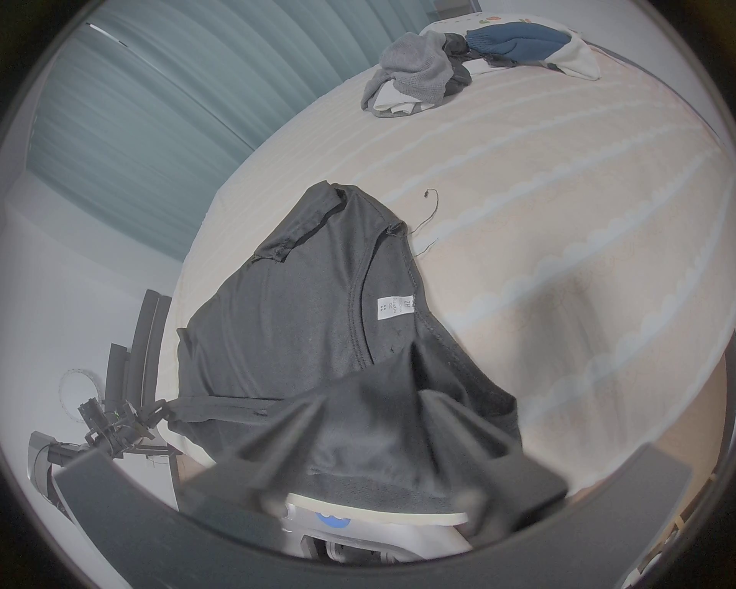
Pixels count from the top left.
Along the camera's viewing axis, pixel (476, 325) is 5 inches out.
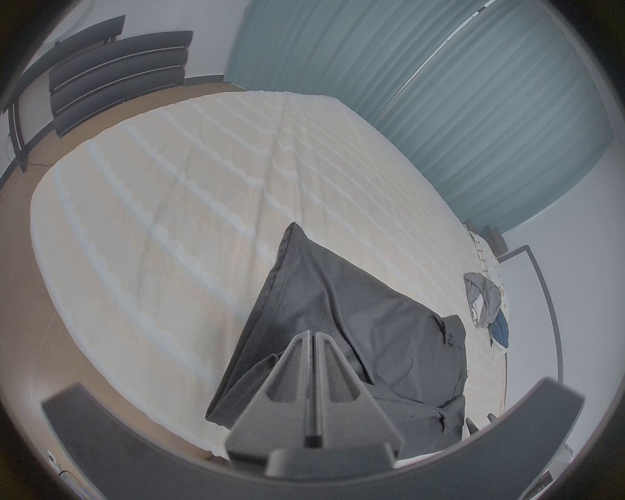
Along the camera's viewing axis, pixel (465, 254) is 29 inches out.
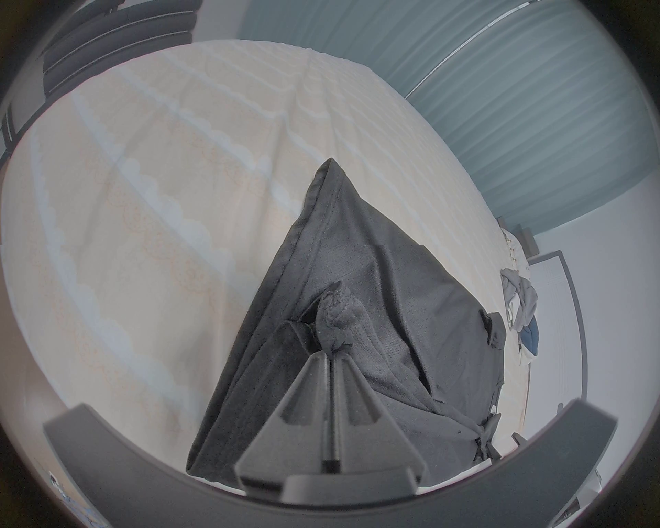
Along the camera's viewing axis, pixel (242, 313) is 4 inches out.
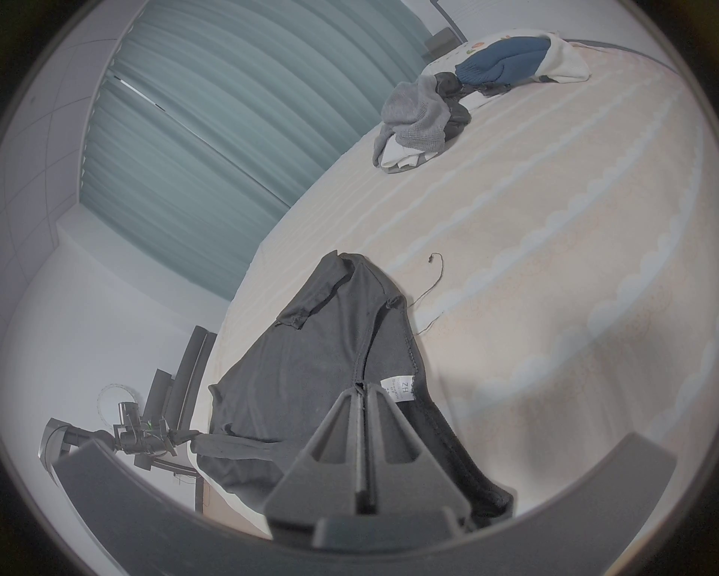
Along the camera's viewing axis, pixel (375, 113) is 44 inches out.
